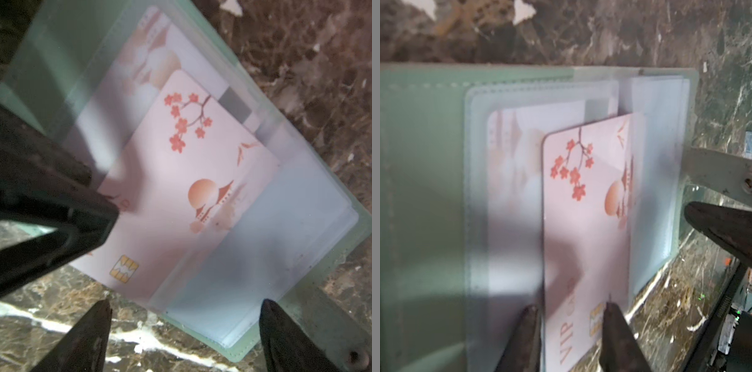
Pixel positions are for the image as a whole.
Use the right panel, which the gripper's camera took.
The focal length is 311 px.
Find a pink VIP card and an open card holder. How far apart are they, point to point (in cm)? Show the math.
Pink VIP card: at (584, 212), depth ~ 10.7 cm
Open card holder: at (413, 188), depth ~ 6.4 cm
Offset in the image plane ~ 4.0 cm
Depth offset = 10.7 - 6.4 = 4.3 cm
Straight-line distance = sqrt(offset in the image plane**2 + depth offset**2) = sqrt(4.0**2 + 4.3**2) = 5.9 cm
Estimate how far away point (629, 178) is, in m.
0.127
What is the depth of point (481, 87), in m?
0.072
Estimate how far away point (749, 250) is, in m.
0.142
